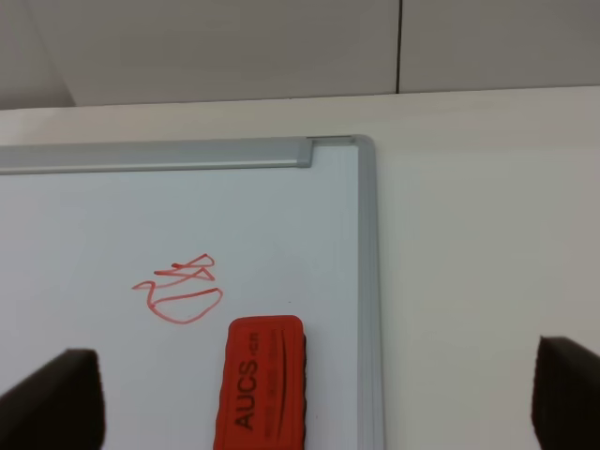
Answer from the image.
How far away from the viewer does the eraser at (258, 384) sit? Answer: 38.7 cm
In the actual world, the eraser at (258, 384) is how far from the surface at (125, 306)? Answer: 15.5 cm
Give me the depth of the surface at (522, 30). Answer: 60.7 cm
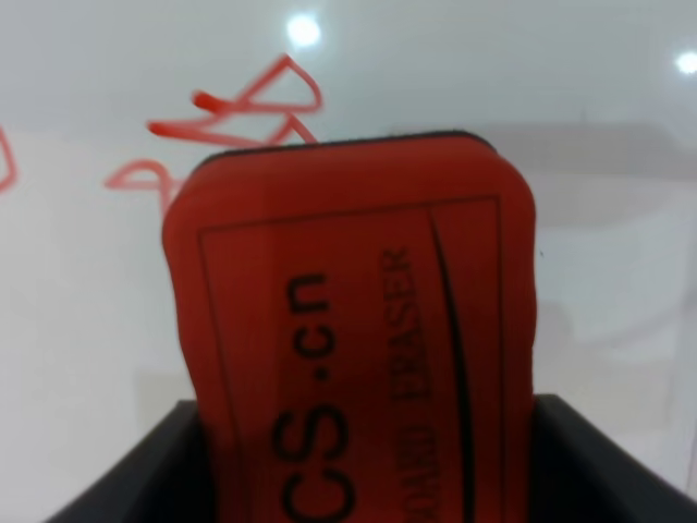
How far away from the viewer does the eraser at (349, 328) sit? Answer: 10.5 cm
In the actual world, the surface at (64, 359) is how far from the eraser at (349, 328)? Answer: 14.6 cm
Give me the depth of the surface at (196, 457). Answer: 10.9 cm
